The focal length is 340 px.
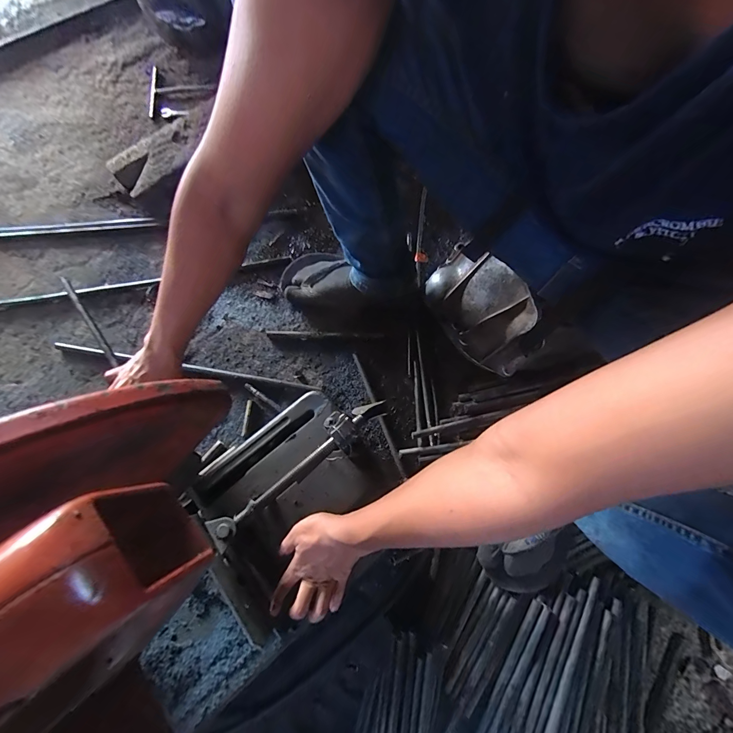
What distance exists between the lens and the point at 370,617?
1.661 feet

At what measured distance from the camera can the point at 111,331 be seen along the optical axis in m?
0.63

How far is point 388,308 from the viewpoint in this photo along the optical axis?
0.65 m

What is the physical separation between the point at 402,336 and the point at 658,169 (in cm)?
47.6

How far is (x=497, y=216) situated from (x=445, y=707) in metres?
0.64

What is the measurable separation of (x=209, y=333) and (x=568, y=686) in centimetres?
77.3

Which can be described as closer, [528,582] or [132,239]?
[528,582]

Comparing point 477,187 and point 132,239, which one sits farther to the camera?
point 132,239

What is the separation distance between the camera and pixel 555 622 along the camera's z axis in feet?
1.57

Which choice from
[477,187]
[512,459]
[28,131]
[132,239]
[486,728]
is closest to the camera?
[512,459]

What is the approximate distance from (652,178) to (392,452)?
47.5 centimetres

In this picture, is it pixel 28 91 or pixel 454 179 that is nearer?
pixel 454 179

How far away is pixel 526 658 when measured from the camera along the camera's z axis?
1.554ft

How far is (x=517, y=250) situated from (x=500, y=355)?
206mm

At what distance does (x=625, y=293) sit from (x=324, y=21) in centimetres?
33.3

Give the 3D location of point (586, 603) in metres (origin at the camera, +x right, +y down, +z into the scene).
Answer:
(0.314, 0.338, 0.485)

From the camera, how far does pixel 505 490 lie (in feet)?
0.79

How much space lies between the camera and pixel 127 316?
2.116 ft

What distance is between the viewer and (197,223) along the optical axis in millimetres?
351

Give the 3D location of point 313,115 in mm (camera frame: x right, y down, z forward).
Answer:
(-43, -205, 277)

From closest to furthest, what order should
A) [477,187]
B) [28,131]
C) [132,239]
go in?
[477,187], [132,239], [28,131]

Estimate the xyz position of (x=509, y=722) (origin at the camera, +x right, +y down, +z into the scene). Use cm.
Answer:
(19.1, 47.6, 45.4)

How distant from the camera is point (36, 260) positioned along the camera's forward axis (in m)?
0.67
